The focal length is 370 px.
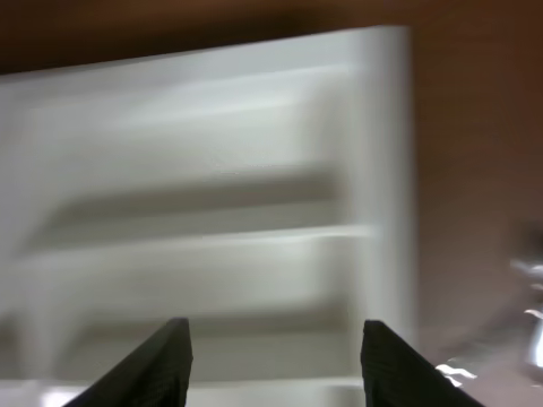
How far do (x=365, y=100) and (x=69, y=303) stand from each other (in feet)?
0.933

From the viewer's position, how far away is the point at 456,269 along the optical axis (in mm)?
269

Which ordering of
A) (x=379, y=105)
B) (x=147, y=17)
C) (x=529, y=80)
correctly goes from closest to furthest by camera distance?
(x=379, y=105) < (x=529, y=80) < (x=147, y=17)

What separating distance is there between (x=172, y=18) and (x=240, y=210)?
15.3 cm

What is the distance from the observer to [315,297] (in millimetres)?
283

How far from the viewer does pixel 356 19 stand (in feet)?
0.846

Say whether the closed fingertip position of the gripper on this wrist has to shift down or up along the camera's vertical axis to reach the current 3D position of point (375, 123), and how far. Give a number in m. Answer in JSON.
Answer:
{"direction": "up", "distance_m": 0.082}

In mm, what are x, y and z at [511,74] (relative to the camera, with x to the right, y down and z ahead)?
(165, -89, 250)

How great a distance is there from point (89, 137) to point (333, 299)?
228 mm

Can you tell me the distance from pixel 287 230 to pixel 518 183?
16.7 centimetres

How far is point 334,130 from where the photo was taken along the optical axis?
10.47 inches

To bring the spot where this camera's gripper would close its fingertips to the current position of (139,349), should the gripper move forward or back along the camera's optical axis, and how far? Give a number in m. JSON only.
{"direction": "back", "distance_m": 0.020}

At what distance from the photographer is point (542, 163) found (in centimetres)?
25.4

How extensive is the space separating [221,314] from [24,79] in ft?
0.717

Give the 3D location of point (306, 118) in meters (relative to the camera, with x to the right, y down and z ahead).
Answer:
(0.025, -0.062, 0.267)

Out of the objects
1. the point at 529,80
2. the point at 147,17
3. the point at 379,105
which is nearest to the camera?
the point at 379,105

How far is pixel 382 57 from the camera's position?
0.258 m

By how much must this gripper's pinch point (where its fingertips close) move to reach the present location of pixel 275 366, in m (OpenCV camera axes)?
(0.003, 0.087, 0.178)

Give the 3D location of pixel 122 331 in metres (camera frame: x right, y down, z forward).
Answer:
(-0.124, 0.107, 0.306)

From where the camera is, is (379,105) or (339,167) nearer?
(379,105)

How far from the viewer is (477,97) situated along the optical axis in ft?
0.833

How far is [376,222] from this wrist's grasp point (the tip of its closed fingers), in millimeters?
146

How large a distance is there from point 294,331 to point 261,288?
43mm

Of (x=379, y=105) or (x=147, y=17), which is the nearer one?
(x=379, y=105)

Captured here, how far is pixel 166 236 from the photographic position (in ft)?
0.953

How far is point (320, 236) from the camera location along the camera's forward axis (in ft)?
0.908
